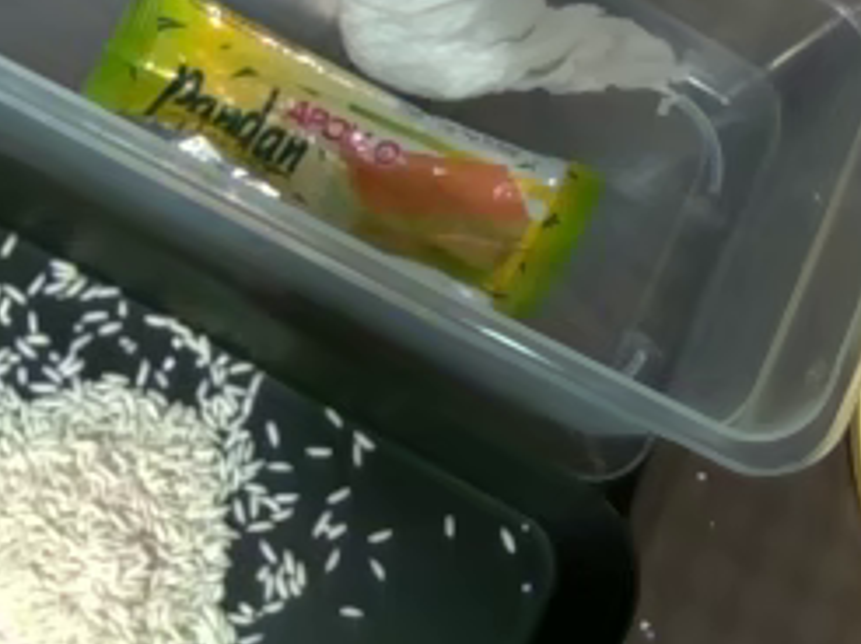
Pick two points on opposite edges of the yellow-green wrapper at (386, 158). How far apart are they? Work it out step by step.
Physical size ≈ 13.3 cm
Endpoints: (124, 25), (570, 252)
Size in the image = √((570 − 124)² + (252 − 25)²) = 500 px
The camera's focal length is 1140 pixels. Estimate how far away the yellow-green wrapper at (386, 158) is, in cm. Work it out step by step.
Distance from the camera = focal length × physical size / size in the image = 1140 × 13.3 / 500 = 30.3 cm
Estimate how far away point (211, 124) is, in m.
0.303
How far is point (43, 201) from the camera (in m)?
0.293
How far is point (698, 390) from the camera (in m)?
0.297
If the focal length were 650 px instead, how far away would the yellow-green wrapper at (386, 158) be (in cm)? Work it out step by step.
Distance from the camera = focal length × physical size / size in the image = 650 × 13.3 / 500 = 17.3 cm
